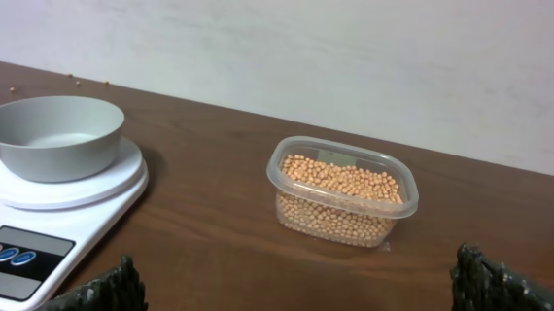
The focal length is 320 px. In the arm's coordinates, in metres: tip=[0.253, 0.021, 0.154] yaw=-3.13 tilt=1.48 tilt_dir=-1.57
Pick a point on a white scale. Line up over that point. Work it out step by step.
White scale: pixel (41, 244)
Spot straight below the gripper: below the picture
Gap right in the picture ≈ -0.190 m
Gap up in the picture ≈ 0.128 m
Picture right, in the arm's axes = (cos(yaw), sin(yaw)) = (cos(-3.13), sin(-3.13)) = (-1.000, -0.012)
Picture up, in the arm's axes = (-sin(yaw), cos(yaw)) = (0.012, -1.000)
Move = gap right × picture right + gap up × picture up = -0.190 × (-1.000, -0.012) + 0.128 × (0.012, -1.000) = (0.192, -0.126) m
Goal = tip + move = (0.253, 0.021) + (0.192, -0.126) = (0.445, -0.105) m
Distance to move = √(0.192² + (-0.126)²) = 0.230 m
Lined up already (within 0.02 m)? 0.230 ≥ 0.02, so no
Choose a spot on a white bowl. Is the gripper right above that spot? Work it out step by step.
White bowl: pixel (51, 134)
Spot straight below the gripper: below the picture
Gap right in the picture ≈ -0.259 m
Gap up in the picture ≈ 0.258 m
Picture right, in the arm's axes = (cos(yaw), sin(yaw)) = (cos(-3.13), sin(-3.13)) = (-1.000, -0.012)
Picture up, in the arm's axes = (-sin(yaw), cos(yaw)) = (0.012, -1.000)
Move = gap right × picture right + gap up × picture up = -0.259 × (-1.000, -0.012) + 0.258 × (0.012, -1.000) = (0.262, -0.255) m
Goal = tip + move = (0.253, 0.021) + (0.262, -0.255) = (0.515, -0.234) m
Distance to move = √(0.262² + (-0.255)²) = 0.366 m
Lined up (within 0.02 m)? 0.366 ≥ 0.02, so no
